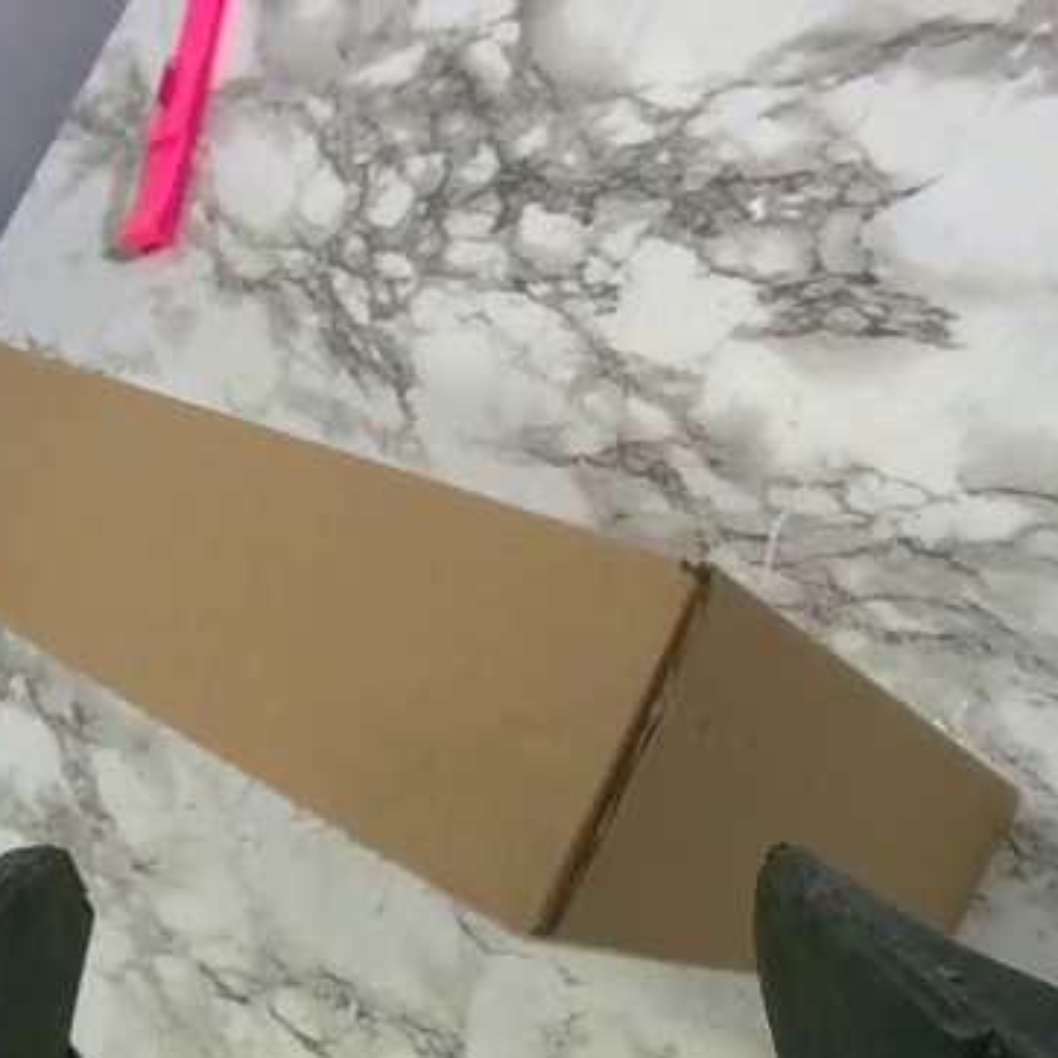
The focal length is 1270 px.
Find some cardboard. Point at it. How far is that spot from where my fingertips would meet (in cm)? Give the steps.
Where the fingertips would meet: at (416, 870), depth ≈ 14.9 cm
Cardboard: at (527, 699), depth ≈ 19.5 cm
Ahead = object depth - fingertip depth = 19.5 - 14.9 = 4.6 cm
Right of the fingertips ≈ 1.5 cm
Down from the fingertips ≈ -2.0 cm
Straight-line distance = sqrt(ahead^2 + right^2 + down^2) = sqrt(4.6^2 + 1.5^2 + (-2.0)^2) = 5.2 cm
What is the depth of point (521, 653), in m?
0.197
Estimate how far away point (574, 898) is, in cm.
18.4
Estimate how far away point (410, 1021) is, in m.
0.418
